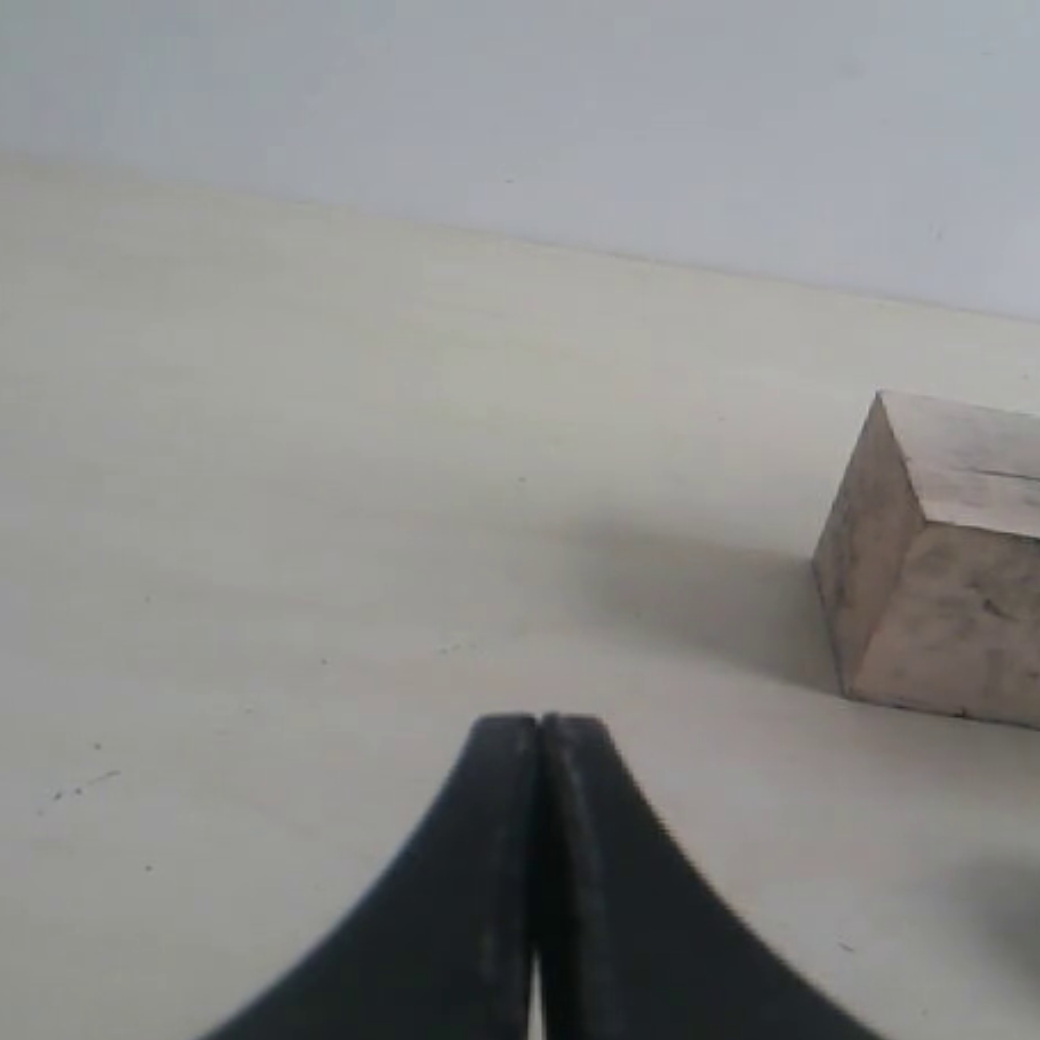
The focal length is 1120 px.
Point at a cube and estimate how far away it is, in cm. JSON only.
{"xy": [990, 565], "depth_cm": 34.3}
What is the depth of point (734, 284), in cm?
66.5
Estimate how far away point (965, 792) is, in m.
0.354
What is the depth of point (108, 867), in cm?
29.6
